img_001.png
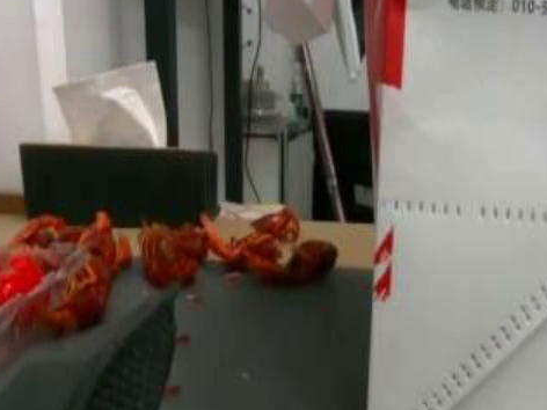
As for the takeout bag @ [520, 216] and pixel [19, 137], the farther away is pixel [19, 137].
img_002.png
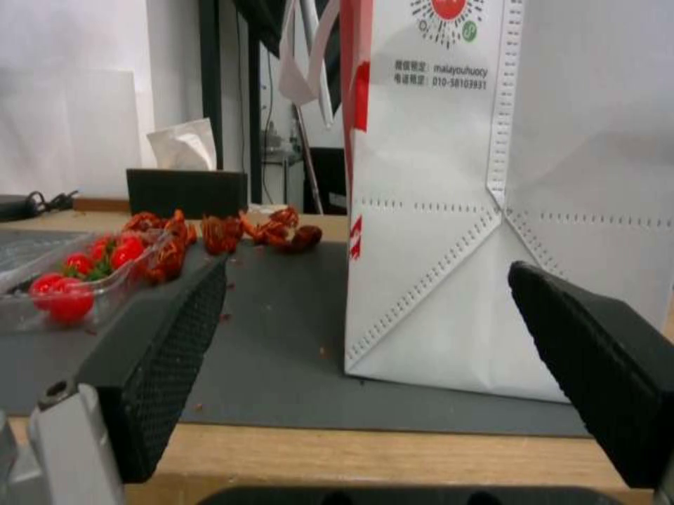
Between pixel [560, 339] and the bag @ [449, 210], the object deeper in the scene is the bag @ [449, 210].
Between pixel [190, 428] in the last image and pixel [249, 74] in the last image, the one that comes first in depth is pixel [190, 428] in the last image.
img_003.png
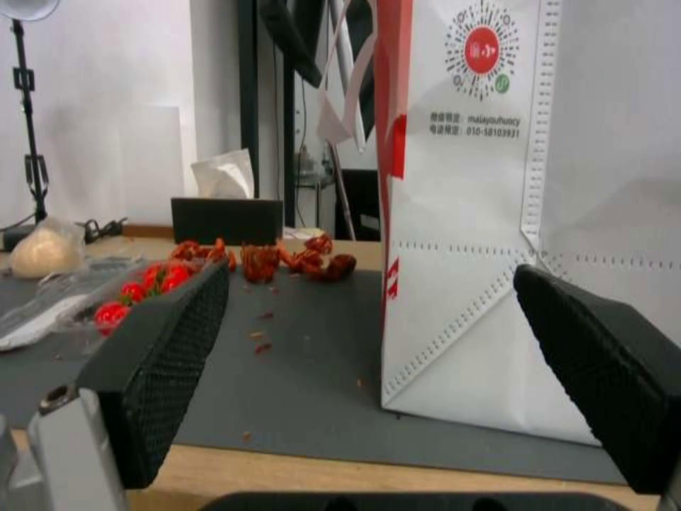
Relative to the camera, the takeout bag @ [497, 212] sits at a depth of 9 inches.
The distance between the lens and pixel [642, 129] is 8 inches.
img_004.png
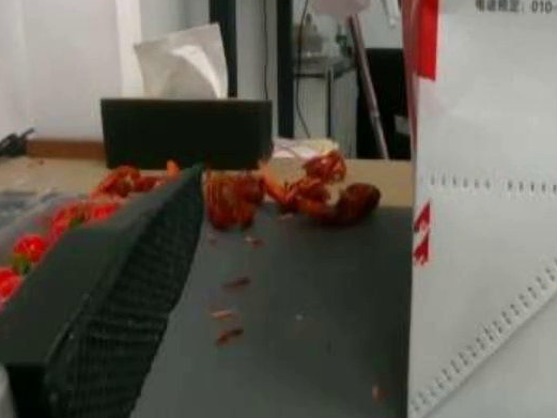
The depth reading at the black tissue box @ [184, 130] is 31 inches.
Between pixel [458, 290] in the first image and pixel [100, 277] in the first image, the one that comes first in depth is pixel [458, 290] in the first image.
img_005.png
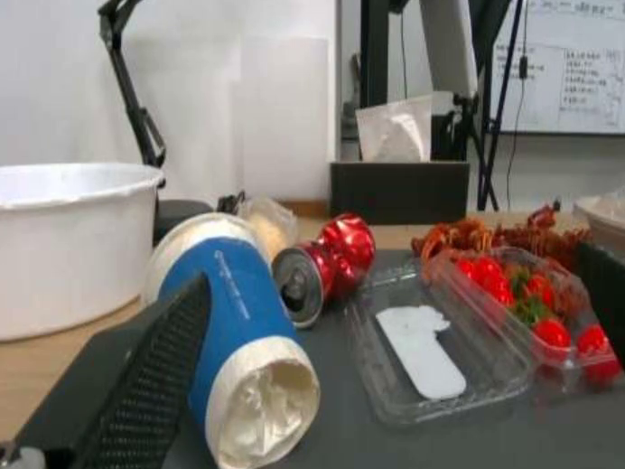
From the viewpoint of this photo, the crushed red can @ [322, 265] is 15 inches away.
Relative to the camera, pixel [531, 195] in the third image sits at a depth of 9 inches.
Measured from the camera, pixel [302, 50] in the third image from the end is 45 inches away.
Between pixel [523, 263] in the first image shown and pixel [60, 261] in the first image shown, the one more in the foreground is pixel [523, 263] in the first image shown.
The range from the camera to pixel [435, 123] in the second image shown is 9 inches.
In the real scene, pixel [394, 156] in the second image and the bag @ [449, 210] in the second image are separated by 2 inches, point to point.
